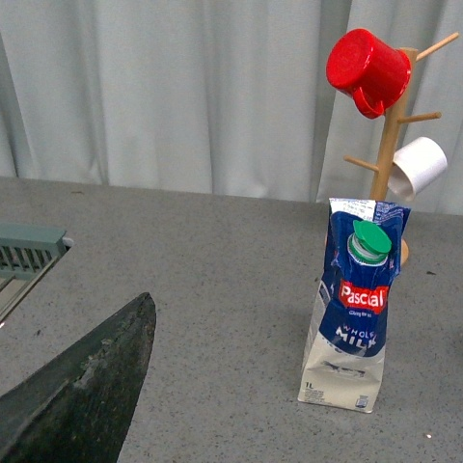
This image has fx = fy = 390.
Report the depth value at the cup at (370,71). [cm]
39.9 centimetres
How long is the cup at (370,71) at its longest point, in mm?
92 millimetres
